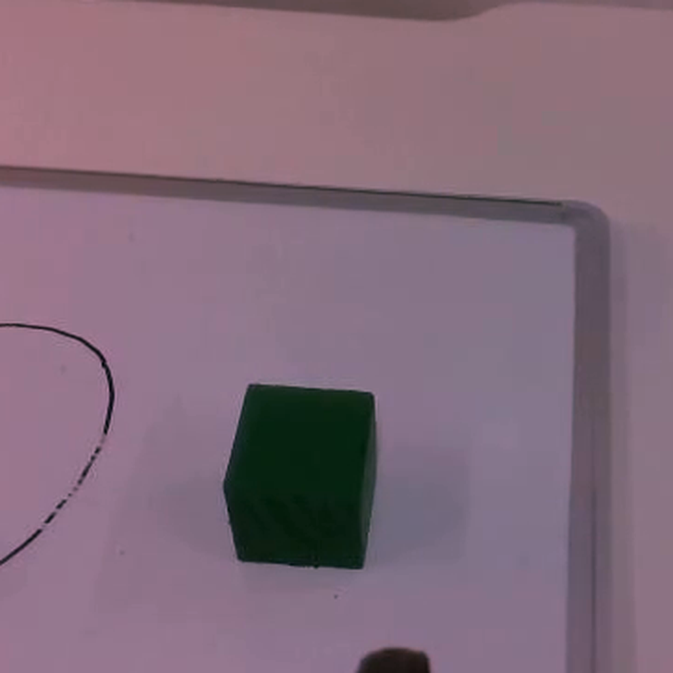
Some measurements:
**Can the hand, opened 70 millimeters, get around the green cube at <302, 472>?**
yes

